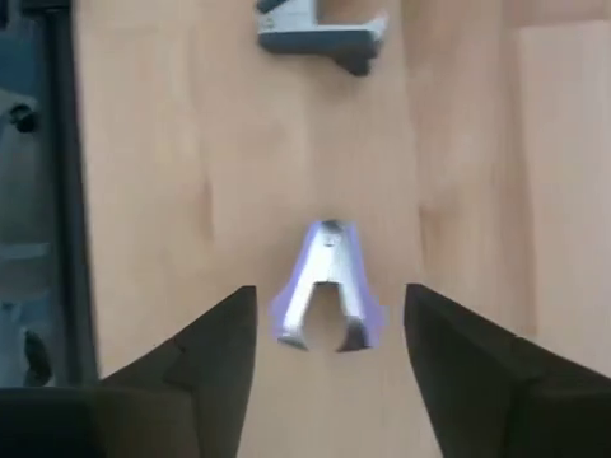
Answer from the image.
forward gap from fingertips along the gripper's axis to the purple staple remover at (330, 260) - 0.063 metres
